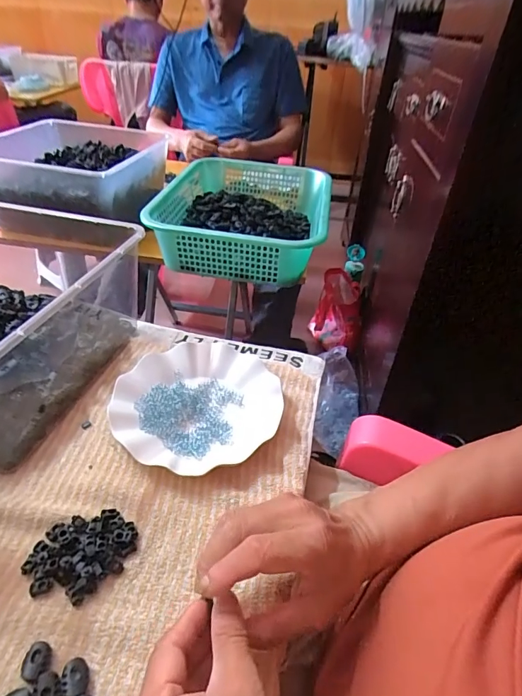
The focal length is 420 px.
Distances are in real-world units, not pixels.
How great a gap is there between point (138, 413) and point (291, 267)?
1.133 ft

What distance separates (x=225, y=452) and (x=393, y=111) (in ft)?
4.981

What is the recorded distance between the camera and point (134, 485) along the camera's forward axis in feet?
1.309

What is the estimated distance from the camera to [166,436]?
0.434 meters

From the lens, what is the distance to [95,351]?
19.47 inches

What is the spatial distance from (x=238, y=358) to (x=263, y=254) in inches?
8.25

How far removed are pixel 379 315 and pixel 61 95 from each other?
6.325 ft

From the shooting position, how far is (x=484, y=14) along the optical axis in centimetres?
72.5

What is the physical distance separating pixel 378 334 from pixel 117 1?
6.045 feet

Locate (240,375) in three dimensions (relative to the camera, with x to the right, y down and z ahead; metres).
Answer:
(-0.025, 0.033, 0.510)

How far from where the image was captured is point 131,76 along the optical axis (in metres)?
1.497

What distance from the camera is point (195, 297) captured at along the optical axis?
5.123 feet

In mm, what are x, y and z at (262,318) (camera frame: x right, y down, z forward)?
(3, -85, 1215)

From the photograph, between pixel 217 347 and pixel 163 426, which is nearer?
pixel 163 426

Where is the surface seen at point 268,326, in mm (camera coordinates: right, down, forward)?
(22, -64, 1239)

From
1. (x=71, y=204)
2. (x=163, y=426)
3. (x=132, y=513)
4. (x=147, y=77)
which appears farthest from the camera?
(x=147, y=77)

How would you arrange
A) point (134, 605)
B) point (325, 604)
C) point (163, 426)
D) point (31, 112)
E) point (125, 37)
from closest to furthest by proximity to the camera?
point (325, 604) < point (134, 605) < point (163, 426) < point (125, 37) < point (31, 112)

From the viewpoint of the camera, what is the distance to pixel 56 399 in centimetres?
44.4

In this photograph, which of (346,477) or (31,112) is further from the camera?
(31,112)

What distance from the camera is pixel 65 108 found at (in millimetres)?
2091

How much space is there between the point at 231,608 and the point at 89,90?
75.17 inches

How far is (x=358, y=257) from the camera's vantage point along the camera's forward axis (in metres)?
1.485

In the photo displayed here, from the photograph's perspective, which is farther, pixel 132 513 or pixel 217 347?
pixel 217 347
